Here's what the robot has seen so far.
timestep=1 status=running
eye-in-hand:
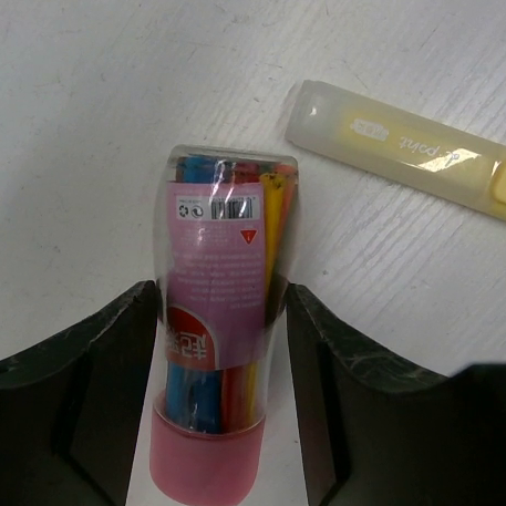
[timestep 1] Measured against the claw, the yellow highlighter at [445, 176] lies right.
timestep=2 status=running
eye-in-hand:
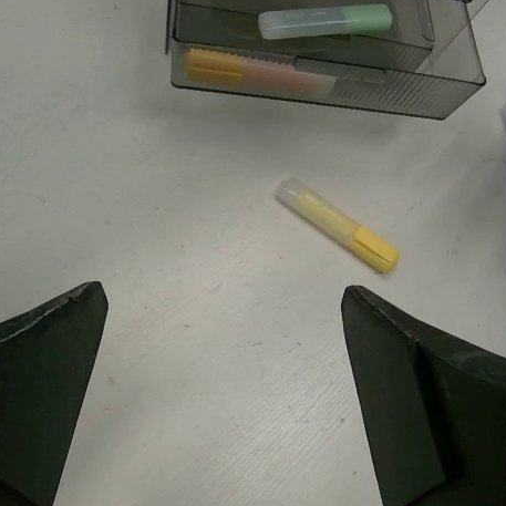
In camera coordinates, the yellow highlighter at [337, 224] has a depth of 15 inches.
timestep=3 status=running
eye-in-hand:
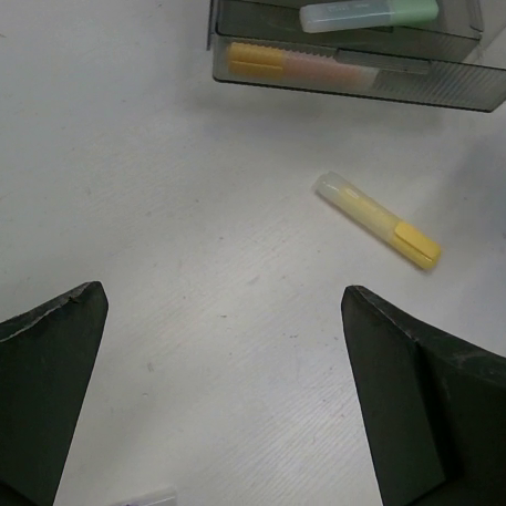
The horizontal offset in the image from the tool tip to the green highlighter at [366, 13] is 4 inches right.
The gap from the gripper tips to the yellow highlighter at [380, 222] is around 10 inches.
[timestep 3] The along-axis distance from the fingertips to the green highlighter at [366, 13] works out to 12 inches.
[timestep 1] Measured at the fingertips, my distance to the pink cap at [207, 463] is 2 inches.
